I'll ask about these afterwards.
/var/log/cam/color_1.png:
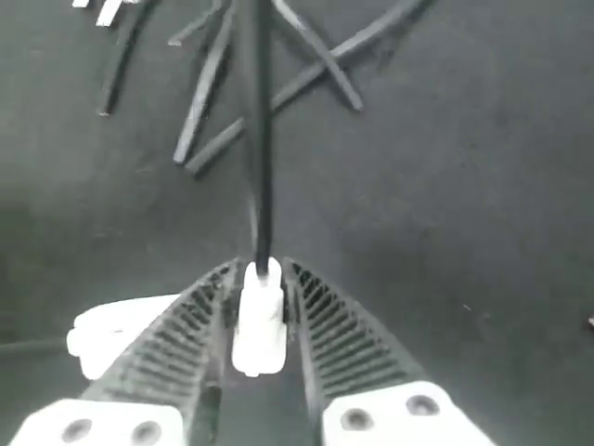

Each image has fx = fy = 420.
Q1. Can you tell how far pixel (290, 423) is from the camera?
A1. approximately 7.6 inches

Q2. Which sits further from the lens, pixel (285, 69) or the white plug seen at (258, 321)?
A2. pixel (285, 69)

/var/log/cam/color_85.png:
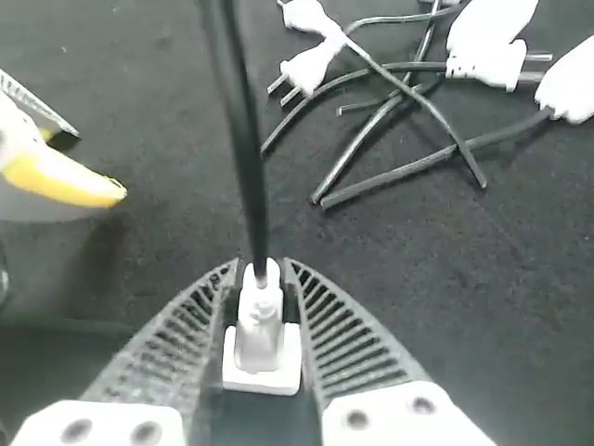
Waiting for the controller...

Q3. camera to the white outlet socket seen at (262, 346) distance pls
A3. approximately 4.9 inches

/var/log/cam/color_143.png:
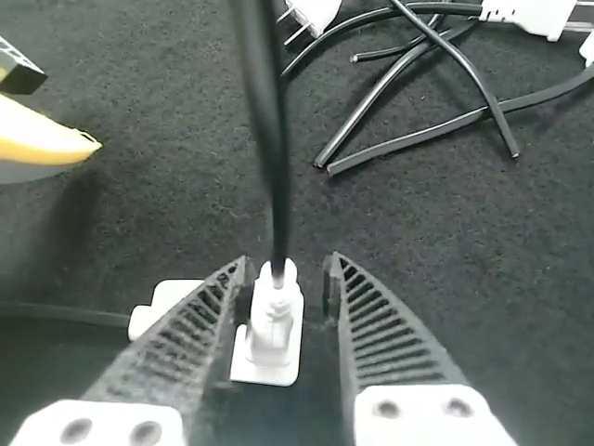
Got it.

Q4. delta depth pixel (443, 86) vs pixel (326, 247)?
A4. approximately 1.2 inches

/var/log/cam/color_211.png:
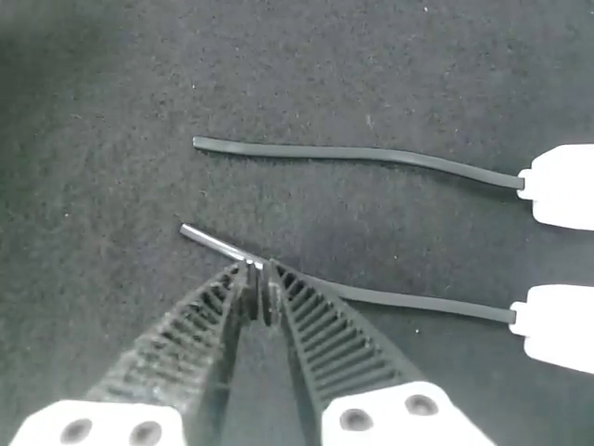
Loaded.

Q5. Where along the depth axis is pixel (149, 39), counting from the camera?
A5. approximately 7.2 inches

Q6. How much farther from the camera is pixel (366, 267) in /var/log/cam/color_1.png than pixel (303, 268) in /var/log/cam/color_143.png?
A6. 1.1 inches

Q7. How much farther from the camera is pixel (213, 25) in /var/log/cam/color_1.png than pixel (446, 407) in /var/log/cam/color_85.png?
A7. 4.3 inches

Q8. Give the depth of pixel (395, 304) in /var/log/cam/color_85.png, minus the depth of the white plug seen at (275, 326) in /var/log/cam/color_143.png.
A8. 2.2 inches

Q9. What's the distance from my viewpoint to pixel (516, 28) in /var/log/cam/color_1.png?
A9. approximately 7.1 inches

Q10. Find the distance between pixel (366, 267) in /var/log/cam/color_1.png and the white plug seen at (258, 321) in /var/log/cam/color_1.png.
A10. approximately 3.1 inches

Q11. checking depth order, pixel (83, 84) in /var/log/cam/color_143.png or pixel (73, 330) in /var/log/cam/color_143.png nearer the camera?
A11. pixel (73, 330) in /var/log/cam/color_143.png

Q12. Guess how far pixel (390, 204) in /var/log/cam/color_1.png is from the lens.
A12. approximately 7.3 inches

